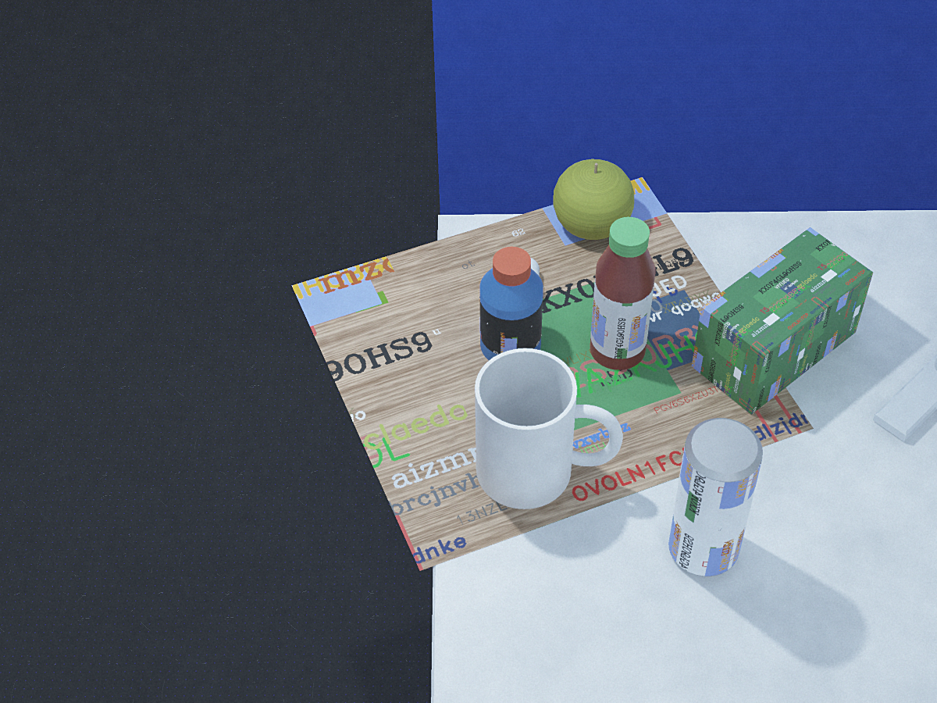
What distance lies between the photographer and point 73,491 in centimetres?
196.2

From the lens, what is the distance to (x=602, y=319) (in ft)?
3.977

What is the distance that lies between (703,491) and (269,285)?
4.039 feet

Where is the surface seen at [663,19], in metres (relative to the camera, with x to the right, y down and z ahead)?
(0.204, -0.348, 1.598)

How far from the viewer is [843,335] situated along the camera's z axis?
1.256 m

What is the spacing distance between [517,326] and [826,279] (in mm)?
248

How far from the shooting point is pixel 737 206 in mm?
1818

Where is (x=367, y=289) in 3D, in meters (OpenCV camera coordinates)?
(-0.087, -0.053, 1.309)

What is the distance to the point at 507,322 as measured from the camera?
1.208m

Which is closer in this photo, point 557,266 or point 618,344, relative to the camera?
point 618,344

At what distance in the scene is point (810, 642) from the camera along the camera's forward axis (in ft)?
3.595

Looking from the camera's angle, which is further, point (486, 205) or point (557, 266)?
point (486, 205)

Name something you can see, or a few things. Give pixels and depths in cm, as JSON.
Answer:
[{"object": "box", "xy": [780, 319], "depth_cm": 118.3}, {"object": "bottle", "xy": [510, 304], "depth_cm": 119.6}]

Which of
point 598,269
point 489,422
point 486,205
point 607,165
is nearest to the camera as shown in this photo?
point 489,422

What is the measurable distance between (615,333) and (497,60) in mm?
527

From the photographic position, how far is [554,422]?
109.1cm

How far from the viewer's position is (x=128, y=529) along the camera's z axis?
1.925m

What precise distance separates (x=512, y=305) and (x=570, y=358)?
0.298 feet
